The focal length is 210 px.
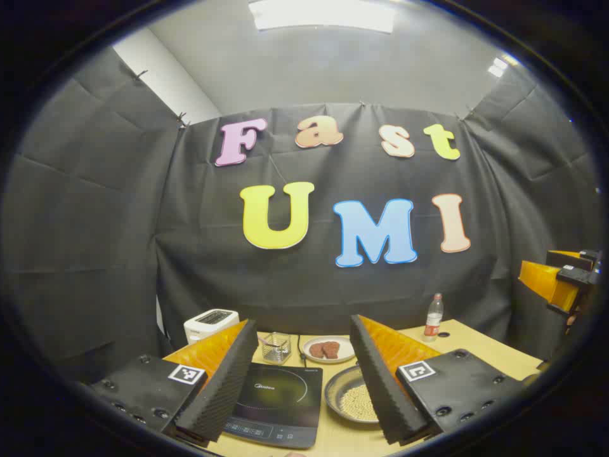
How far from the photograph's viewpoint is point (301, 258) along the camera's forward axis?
88.1 centimetres

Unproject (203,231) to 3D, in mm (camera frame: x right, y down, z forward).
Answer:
(-504, 18, 929)

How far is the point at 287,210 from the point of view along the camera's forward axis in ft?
3.055

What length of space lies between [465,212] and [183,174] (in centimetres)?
159.9

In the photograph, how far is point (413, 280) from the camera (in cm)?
79.3

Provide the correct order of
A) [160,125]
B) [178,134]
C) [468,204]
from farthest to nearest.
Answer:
[178,134] → [160,125] → [468,204]

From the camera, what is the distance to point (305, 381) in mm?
395

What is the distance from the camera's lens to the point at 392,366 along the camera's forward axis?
0.071m

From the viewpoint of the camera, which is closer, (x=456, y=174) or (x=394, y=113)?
(x=456, y=174)

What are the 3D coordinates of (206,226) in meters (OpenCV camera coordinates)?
(-0.492, -0.011, 0.934)

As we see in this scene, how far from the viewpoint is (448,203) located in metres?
0.833

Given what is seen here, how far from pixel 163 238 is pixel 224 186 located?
48.2 cm

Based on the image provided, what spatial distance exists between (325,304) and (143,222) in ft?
3.371

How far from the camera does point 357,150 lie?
958 millimetres

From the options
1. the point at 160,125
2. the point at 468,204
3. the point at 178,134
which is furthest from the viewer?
the point at 178,134

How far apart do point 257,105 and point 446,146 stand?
8.378ft

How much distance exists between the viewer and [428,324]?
0.604m

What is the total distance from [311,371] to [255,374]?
0.162 m

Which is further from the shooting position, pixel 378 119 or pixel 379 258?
pixel 378 119

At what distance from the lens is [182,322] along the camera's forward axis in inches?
34.06

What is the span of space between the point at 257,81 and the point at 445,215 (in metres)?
2.703

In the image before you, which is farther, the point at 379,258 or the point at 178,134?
the point at 178,134

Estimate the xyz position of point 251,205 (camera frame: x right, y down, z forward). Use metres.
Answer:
(-0.253, -0.123, 0.940)
